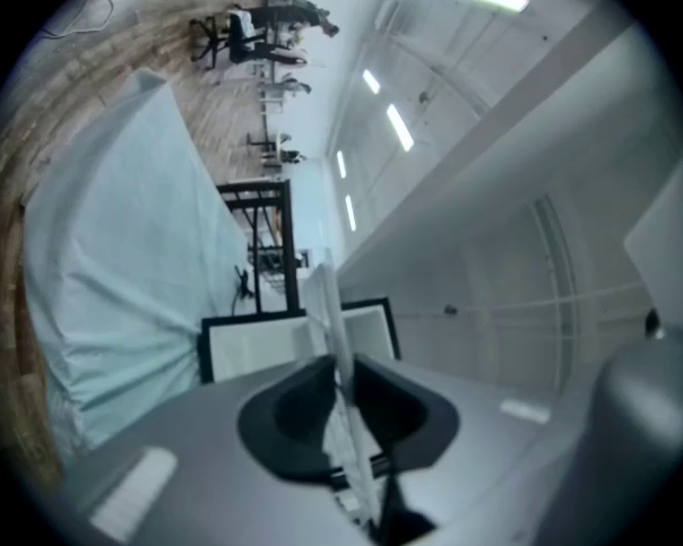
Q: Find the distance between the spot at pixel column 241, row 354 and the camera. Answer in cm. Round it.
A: around 45cm
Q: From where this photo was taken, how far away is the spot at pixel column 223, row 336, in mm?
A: around 327mm
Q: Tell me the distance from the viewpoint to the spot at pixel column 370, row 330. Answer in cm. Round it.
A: around 47cm
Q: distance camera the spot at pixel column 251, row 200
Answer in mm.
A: around 1009mm
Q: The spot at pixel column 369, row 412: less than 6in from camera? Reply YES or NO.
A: YES
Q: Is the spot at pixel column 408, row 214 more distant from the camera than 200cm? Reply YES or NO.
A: NO
